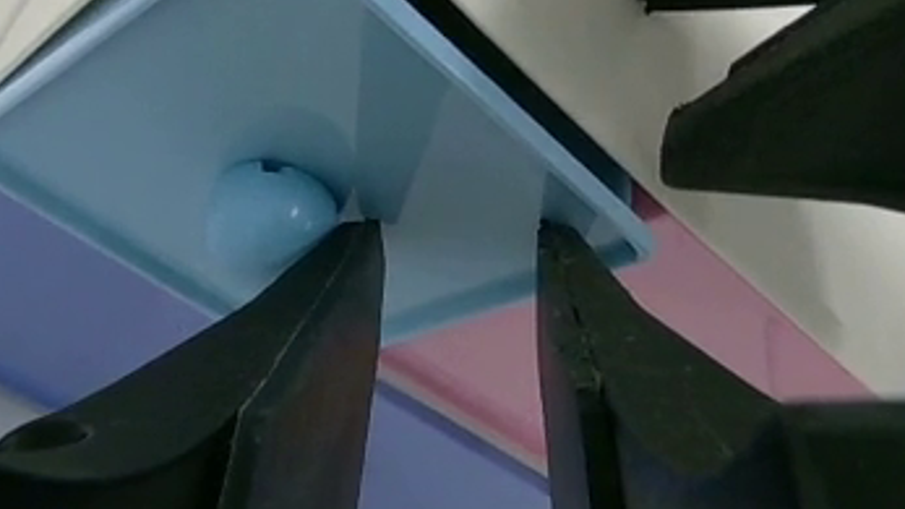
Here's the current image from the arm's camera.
Input: If the light blue drawer seen at (173, 110) were nudged toward the picture's centre line, which way would it travel, left or right?
Output: Right
Input: If the goal is to get the round knob nearer the photo's vertical midline, should I tap its right or left side?
Output: Left
